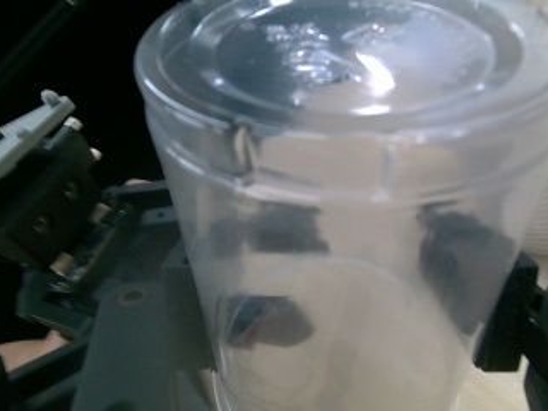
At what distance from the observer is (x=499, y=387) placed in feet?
0.553

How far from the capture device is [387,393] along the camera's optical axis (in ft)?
0.242

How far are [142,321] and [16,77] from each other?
3.745 feet

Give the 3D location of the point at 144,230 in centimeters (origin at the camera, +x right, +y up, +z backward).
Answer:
(-6.0, -1.2, -17.9)

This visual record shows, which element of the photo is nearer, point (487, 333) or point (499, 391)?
point (487, 333)

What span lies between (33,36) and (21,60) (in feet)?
0.222

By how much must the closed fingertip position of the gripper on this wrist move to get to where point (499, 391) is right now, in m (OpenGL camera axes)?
(0.090, -0.081, -0.056)

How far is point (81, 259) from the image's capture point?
0.549 feet

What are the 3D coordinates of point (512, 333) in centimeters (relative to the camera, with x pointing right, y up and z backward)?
(5.0, -2.7, -7.5)

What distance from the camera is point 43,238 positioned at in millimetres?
159

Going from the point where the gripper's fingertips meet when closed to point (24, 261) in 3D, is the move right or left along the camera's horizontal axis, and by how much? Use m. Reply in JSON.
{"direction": "left", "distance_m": 0.116}

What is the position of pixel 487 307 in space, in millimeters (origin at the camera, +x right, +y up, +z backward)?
(44, -21, -73)

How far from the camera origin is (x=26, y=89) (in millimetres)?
975

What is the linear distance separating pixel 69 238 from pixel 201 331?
0.121 meters

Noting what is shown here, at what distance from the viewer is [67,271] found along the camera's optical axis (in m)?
0.163

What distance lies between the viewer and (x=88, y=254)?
169 mm

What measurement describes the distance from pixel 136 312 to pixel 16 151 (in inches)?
5.09

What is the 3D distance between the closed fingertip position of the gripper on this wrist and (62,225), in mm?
122

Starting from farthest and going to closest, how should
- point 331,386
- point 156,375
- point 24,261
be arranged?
point 24,261 → point 331,386 → point 156,375

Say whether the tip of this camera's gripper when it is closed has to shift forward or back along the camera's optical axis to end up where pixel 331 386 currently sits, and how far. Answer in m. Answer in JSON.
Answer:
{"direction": "back", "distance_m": 0.038}

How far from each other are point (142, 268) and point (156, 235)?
1.6 centimetres

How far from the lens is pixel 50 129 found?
16.7 centimetres

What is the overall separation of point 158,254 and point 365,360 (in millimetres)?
129

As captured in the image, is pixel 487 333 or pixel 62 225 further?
pixel 62 225

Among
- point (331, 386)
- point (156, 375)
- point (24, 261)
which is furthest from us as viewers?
point (24, 261)

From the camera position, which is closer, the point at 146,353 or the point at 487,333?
the point at 146,353

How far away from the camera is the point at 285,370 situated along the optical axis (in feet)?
0.241
